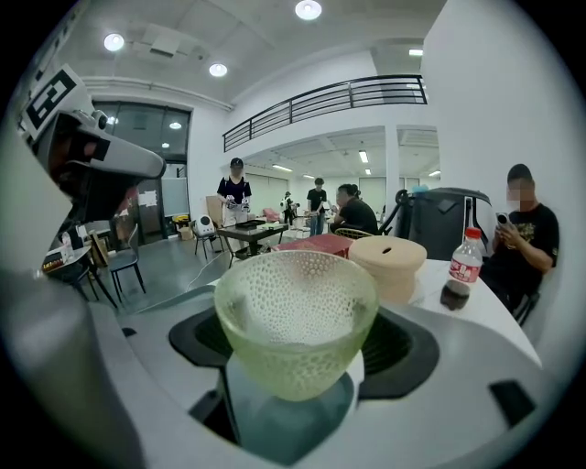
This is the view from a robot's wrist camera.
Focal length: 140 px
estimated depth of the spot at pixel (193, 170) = 13 ft.
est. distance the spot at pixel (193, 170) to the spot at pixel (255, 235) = 15 ft.
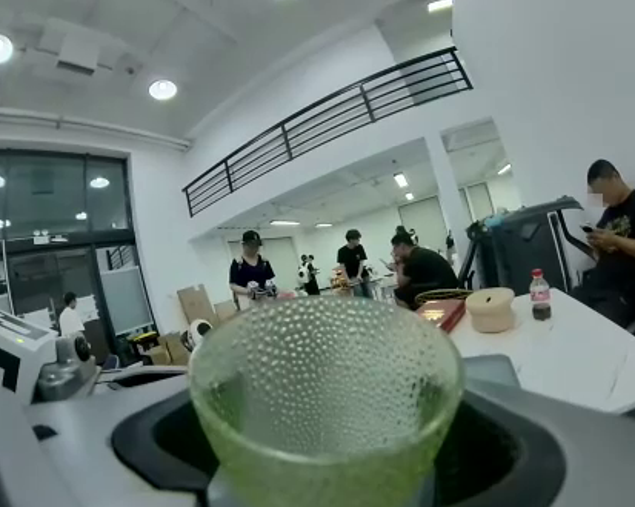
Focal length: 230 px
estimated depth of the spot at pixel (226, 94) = 14 ft.
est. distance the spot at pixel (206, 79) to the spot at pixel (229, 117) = 3 ft.
